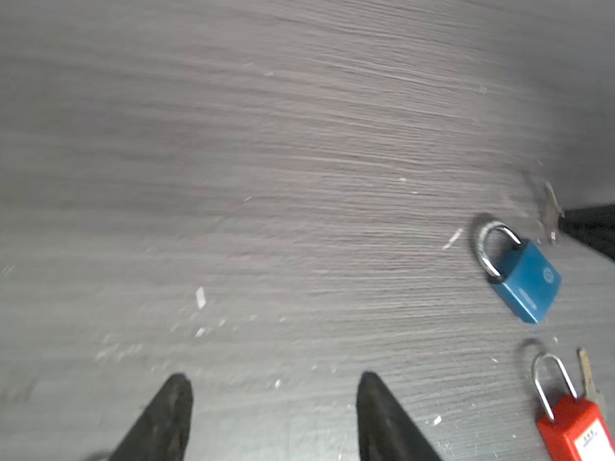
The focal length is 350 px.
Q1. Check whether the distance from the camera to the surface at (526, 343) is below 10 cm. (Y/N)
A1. N

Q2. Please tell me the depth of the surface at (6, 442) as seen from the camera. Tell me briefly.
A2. I'd say 16.5 cm.

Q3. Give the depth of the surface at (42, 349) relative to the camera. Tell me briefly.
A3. Depth: 17.3 cm.

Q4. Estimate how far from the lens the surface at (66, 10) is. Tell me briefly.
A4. The depth is 18.6 cm.

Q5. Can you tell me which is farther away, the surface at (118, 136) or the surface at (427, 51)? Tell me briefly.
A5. The surface at (427, 51) sits farther back.

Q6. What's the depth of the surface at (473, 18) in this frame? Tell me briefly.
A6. It's about 30.4 cm away.

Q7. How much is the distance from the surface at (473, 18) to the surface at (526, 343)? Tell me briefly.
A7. Around 25.3 cm, point to point.

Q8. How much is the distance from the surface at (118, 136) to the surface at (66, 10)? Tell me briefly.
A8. They're about 8.1 cm apart.

